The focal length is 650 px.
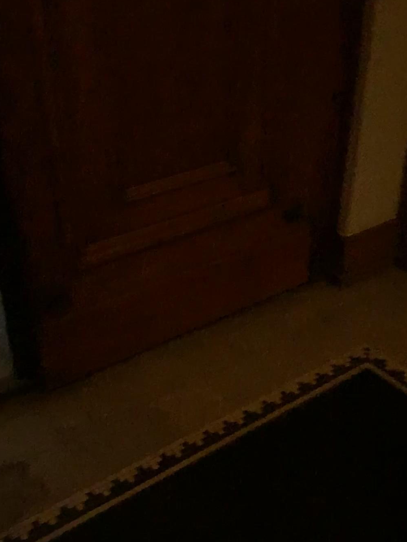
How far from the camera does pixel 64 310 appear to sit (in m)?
2.06

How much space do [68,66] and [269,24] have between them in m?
0.69

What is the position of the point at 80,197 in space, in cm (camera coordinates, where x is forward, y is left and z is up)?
(192, 36, 22)

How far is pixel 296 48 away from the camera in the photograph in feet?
7.07

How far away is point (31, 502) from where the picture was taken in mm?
1757

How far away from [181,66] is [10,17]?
54 cm

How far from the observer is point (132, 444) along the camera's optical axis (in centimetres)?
194

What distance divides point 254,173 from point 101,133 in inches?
24.6

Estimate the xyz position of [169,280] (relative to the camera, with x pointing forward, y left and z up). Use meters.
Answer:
(2.26, 0.12, -0.03)

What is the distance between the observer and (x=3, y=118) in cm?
169

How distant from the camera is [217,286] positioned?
7.90 feet

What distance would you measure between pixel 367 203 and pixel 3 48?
1.56m

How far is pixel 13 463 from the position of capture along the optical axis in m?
1.88

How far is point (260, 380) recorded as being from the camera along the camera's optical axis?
2.19 meters

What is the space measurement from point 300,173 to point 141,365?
0.92 meters

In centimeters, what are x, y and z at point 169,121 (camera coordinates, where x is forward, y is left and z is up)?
(201, 11, 46)

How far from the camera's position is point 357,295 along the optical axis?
2.63 m
